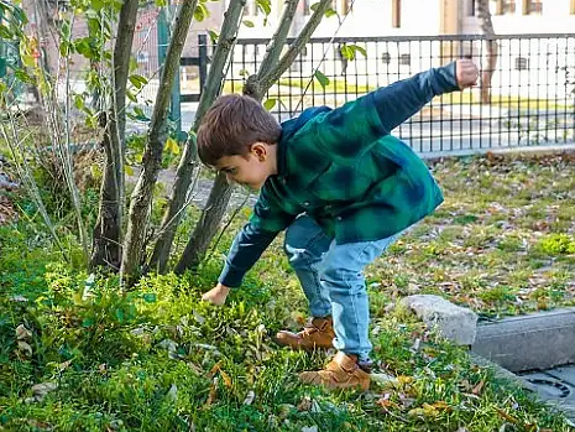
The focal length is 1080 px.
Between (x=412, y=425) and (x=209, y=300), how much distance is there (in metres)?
1.06

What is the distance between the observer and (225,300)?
4.67m

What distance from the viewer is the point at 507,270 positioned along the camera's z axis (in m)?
6.76

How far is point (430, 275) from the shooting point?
6.53m

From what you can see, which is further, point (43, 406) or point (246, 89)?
point (246, 89)

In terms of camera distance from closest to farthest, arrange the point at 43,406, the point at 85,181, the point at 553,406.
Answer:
1. the point at 43,406
2. the point at 553,406
3. the point at 85,181

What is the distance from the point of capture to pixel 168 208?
4960 millimetres

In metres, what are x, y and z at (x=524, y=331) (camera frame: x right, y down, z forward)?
(1.18, 0.57, 5.42)

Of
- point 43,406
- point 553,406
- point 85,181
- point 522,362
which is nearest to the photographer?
point 43,406

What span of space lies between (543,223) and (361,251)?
14.9 feet

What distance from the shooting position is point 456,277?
6.49m

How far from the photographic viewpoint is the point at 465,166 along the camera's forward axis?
11367mm

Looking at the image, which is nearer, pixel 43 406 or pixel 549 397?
pixel 43 406

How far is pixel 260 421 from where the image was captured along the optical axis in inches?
145

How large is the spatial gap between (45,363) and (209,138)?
39.5 inches

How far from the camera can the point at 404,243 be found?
7.49 metres

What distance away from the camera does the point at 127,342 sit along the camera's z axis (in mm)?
4088

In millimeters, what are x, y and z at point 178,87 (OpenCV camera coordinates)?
(-1113, -1315, 11001)

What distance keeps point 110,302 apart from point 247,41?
739cm

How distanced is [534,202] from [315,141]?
5765 mm

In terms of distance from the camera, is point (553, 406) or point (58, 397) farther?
point (553, 406)

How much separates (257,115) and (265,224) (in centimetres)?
56

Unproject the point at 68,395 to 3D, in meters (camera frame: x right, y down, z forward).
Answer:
(-0.74, 0.60, 3.61)
